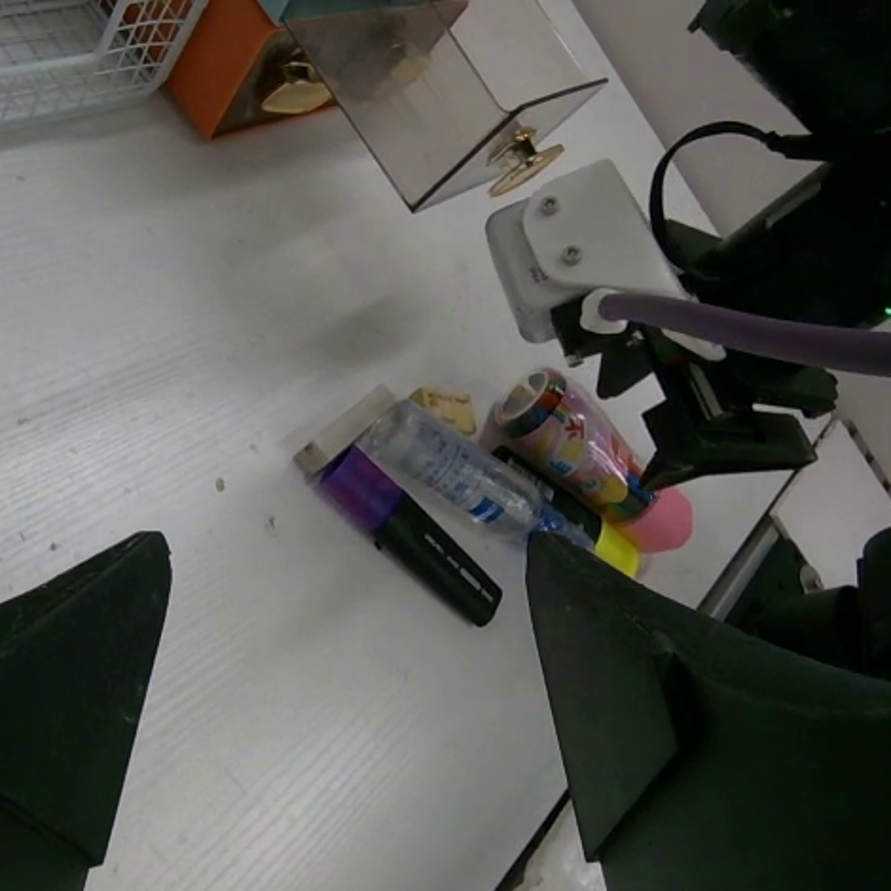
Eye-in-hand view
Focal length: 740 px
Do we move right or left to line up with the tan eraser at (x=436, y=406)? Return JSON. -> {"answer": "right"}
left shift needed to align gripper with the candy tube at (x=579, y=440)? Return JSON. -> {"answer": false}
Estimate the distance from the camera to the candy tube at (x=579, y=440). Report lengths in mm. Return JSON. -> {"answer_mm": 386}
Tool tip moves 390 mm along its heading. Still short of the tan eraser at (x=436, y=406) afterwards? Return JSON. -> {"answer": false}
